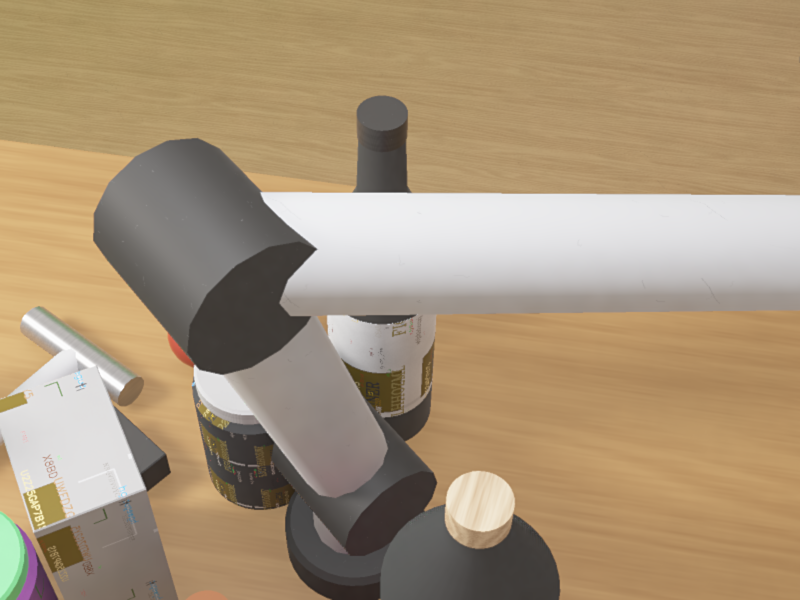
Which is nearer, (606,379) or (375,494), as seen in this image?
(375,494)

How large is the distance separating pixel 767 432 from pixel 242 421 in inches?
16.01

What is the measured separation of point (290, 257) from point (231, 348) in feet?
0.166

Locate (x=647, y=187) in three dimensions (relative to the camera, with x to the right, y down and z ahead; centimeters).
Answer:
(46.7, -21.2, 230.4)

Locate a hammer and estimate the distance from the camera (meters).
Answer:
[75,357], 0.935 meters

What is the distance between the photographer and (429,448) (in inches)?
36.06

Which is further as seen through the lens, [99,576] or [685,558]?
[685,558]

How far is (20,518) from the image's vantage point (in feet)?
2.869

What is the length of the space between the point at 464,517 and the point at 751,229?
0.190 metres

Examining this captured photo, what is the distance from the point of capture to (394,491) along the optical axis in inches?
29.57

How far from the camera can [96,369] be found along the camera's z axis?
745 millimetres

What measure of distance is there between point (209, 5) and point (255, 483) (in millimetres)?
1965

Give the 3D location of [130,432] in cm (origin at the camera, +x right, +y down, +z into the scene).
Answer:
(-19.6, 9.7, 88.9)

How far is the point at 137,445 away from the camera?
882 millimetres

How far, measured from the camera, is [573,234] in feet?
1.816

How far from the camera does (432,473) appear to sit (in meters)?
0.771

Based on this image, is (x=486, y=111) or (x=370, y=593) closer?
(x=370, y=593)

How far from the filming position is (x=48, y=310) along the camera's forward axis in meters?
0.969
